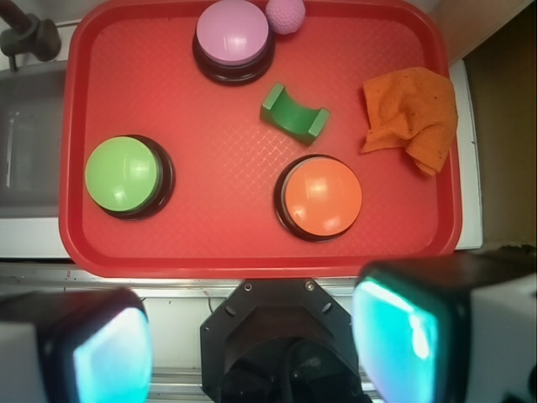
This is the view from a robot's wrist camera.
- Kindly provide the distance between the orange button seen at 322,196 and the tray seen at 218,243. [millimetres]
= 112
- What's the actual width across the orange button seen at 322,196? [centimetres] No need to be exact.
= 7
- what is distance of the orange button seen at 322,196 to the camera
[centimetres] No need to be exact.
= 25
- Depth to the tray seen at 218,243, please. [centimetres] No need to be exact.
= 28
